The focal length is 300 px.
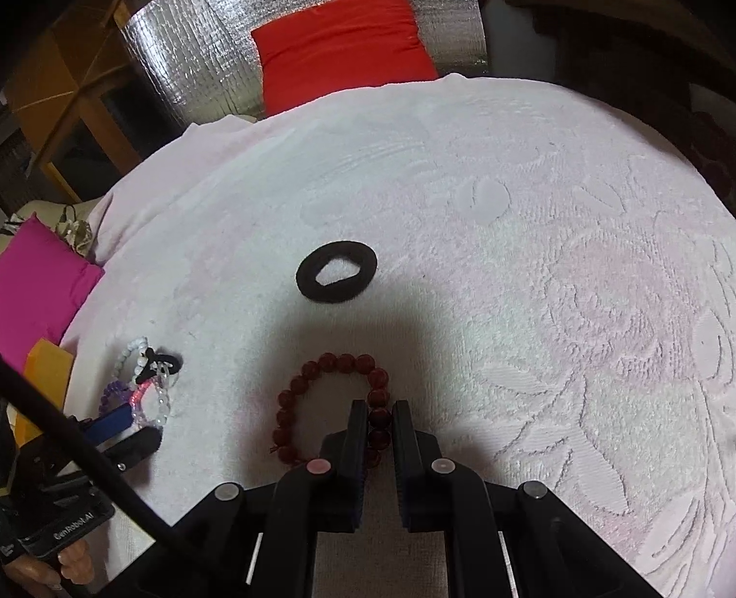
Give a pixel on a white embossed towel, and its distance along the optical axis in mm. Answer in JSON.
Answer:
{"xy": [540, 241], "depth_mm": 163}

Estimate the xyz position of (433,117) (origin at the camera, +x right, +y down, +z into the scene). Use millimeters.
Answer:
(75, -219, 304)

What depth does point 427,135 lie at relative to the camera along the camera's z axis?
0.897ft

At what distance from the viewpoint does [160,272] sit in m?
0.278

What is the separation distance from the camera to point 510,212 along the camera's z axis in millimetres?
182

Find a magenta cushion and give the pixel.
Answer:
(26, 279)

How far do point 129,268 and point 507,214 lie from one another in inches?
18.65

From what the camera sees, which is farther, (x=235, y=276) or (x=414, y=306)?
(x=235, y=276)

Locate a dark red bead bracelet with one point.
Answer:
[322, 402]

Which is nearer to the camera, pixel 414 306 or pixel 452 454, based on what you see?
pixel 452 454

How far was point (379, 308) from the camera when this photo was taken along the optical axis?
6.39 inches

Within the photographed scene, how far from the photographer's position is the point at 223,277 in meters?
0.224

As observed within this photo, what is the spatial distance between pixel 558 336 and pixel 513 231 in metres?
0.077

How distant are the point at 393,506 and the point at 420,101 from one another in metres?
0.453

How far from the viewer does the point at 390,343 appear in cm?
14.8

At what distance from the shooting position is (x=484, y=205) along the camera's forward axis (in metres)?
0.191

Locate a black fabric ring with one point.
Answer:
(336, 278)

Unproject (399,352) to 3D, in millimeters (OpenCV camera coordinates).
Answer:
(15, 26, 144)

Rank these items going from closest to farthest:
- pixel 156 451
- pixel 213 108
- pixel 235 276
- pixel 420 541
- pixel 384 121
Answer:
pixel 420 541
pixel 156 451
pixel 235 276
pixel 384 121
pixel 213 108

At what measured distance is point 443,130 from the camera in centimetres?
27.4

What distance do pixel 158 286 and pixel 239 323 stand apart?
0.163m
